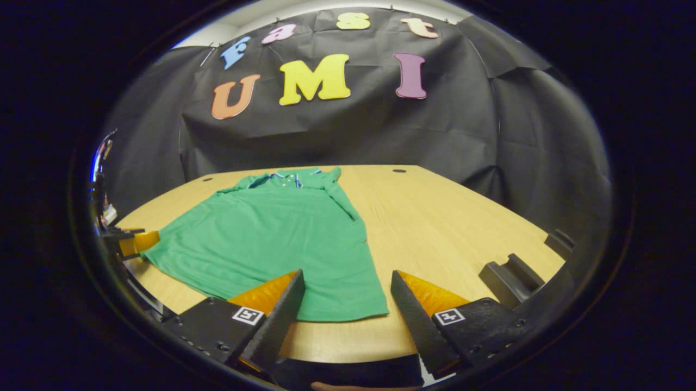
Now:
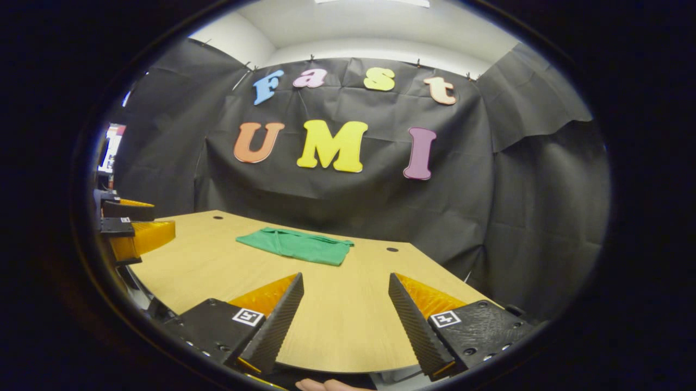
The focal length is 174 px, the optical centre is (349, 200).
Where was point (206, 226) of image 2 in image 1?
[197, 190]
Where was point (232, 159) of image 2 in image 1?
[212, 120]
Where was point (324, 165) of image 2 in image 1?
[308, 97]
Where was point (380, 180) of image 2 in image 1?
[372, 102]
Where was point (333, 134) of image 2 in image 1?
[312, 69]
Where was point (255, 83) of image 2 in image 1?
[223, 54]
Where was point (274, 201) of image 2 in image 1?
[263, 146]
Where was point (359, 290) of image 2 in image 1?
[371, 207]
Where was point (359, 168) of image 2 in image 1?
[346, 93]
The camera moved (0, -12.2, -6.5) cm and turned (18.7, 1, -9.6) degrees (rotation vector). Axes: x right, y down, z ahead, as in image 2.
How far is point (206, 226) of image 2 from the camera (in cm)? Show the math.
In image 1: (197, 190)
Lens distortion: too large to triangulate
Depth by eye ≈ 54.0 cm
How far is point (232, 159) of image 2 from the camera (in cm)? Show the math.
In image 1: (212, 120)
Lens distortion: too large to triangulate
Depth by eye ≈ 83.1 cm
